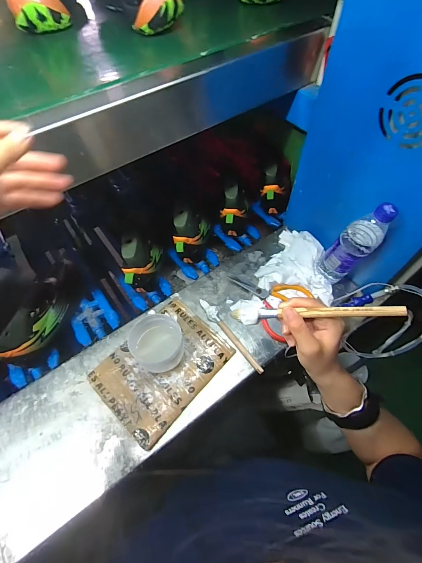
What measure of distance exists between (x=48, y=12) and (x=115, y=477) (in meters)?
0.74

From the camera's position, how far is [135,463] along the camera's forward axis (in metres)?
0.48

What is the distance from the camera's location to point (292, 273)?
638mm

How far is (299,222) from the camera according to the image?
71.1cm

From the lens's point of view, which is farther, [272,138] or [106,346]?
[272,138]

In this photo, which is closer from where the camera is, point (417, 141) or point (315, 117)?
point (417, 141)

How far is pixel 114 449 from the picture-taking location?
0.49 m

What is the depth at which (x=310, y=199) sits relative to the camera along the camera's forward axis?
25.31 inches

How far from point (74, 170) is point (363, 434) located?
28.53 inches

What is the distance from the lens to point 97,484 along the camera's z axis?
0.46 meters

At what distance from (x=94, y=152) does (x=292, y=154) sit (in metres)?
0.45

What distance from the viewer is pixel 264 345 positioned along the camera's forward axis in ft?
1.94

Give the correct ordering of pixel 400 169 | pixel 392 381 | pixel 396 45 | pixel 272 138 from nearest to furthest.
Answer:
pixel 396 45, pixel 400 169, pixel 272 138, pixel 392 381

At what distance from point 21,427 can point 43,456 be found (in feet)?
0.22

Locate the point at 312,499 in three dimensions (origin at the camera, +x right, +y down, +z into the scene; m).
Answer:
(0.092, 0.198, 0.259)

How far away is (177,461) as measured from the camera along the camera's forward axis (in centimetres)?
59.0

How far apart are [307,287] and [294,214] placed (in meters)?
0.19

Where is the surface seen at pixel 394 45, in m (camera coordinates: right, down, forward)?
(0.240, -0.308, 0.372)

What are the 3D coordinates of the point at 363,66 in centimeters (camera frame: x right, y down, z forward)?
(22.2, -31.3, 41.4)

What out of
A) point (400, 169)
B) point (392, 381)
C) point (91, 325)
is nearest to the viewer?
point (400, 169)

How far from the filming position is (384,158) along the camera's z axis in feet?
1.53

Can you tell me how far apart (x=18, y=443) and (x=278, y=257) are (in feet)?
2.07
